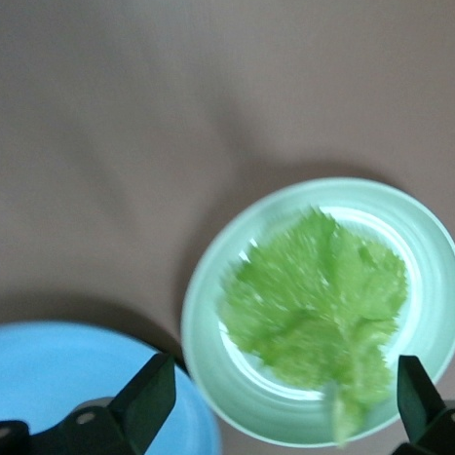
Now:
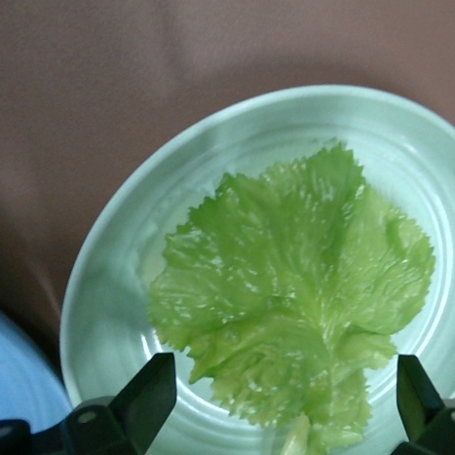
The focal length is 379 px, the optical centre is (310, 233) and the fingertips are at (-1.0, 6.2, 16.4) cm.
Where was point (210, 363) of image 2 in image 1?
[268, 357]
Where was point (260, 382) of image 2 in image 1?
[298, 363]
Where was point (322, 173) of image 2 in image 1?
[304, 232]
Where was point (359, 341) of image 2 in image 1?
[368, 327]
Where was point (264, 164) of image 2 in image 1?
[269, 235]
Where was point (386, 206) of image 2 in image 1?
[355, 238]
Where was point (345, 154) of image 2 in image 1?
[318, 215]
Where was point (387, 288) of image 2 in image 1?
[372, 289]
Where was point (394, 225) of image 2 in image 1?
[364, 249]
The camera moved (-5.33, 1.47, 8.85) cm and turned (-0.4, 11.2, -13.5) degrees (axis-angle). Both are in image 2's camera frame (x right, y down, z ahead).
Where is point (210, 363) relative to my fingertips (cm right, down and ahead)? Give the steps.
Same point in image 1: (268, 357)
Lens distortion: small
Without the rotation = (268, 357) rotated by (0.4, -11.2, 13.5) degrees = (162, 337)
Parallax in x = 162 - 210 = -48 px
Pixels from centre = 162 - 310 = -148 px
Depth = (focal length * move right - pixels from centre * move ahead) / parallax = (379 * (-5.33) - (-148) * 8.85) / (-48) = (-2020.07 - (-1309.8)) / (-48) = -710.27 / (-48) = 14.8 cm
Right of the camera = (x - centre x) * depth / focal length = (210 - 310) * 14.8 / 379 = -3.9 cm
Down from the camera = (y - centre y) * depth / focal length = (363 - 233) * 14.8 / 379 = 5.1 cm
From the fingertips = (right, down, depth) - fingertips = (-3.9, 5.1, 14.8) - (-1.0, 6.2, 16.4) = (-2.9, -1.1, -1.6) cm
If I closed now, would that point be between the fingertips? maybe
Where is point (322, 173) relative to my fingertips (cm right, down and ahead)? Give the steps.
Same point in image 1: (304, 232)
Lens distortion: small
Without the rotation = (304, 232) rotated by (0.4, -11.2, 13.5) degrees = (230, 219)
Parallax in x = 230 - 322 = -92 px
Pixels from centre = 230 - 310 = -80 px
Depth = (focal length * move right - pixels from centre * move ahead) / parallax = (379 * (-5.33) - (-80) * 8.85) / (-92) = (-2020.07 - (-708)) / (-92) = -1312.07 / (-92) = 14.3 cm
Right of the camera = (x - centre x) * depth / focal length = (322 - 310) * 14.3 / 379 = 0.5 cm
Down from the camera = (y - centre y) * depth / focal length = (173 - 233) * 14.3 / 379 = -2.3 cm
From the fingertips = (right, down, depth) - fingertips = (0.5, -2.3, 14.3) - (-1.0, 6.2, 16.4) = (1.5, -8.5, -2.1) cm
If I closed now, would that point be between the fingertips? no
